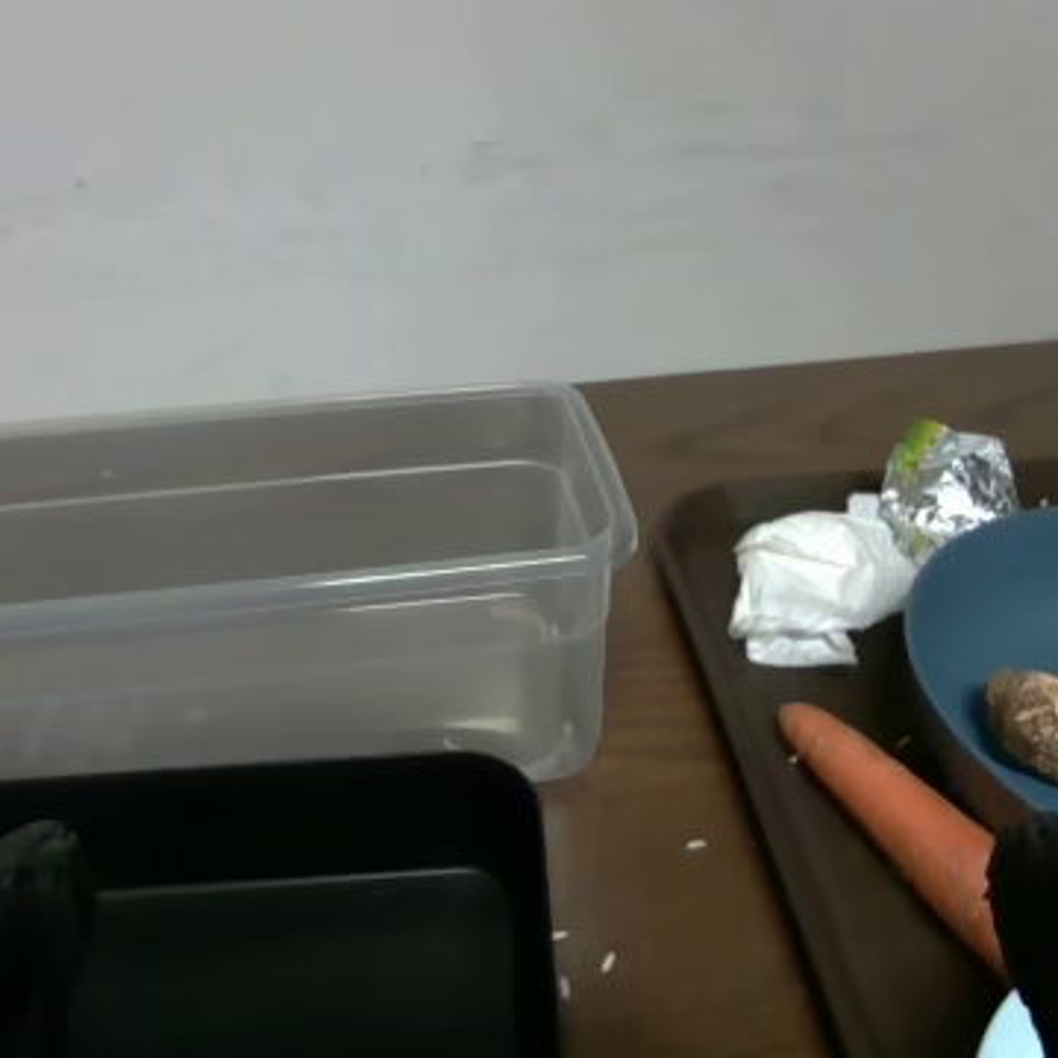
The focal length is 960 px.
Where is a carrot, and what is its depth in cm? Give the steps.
Position in the image: (927, 836)
Edges: (884, 851), (943, 797)
Span in pixels = √((943 - 884)² + (851 - 797)²) = 80 px
Physical span ≈ 2.4 cm
Depth = focal length · physical span / span in pixels = 960 · 2.4 / 80 = 28.8 cm
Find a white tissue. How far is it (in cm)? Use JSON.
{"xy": [827, 574], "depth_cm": 39.8}
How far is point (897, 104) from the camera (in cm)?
56.9
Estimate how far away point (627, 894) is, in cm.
28.8
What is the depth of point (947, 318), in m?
0.65
